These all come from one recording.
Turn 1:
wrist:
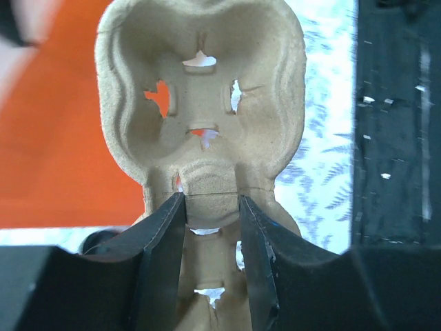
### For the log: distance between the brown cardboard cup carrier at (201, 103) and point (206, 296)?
Roughly 11.8 centimetres.

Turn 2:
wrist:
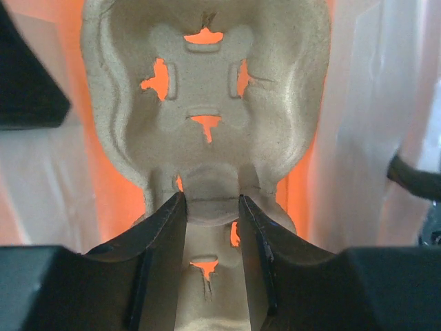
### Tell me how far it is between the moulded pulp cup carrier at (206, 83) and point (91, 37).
Roughly 6.5 centimetres.

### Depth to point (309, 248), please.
Roughly 7.5 centimetres.

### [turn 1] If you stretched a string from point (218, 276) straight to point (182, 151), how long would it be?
Roughly 8.1 centimetres.

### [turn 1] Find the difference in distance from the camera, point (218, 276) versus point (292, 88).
Roughly 3.6 centimetres.

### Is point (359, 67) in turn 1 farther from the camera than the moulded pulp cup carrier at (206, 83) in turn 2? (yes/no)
Yes.

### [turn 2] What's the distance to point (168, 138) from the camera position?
Roughly 14.8 centimetres.

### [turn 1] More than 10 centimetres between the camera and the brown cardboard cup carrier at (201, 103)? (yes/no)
Yes.

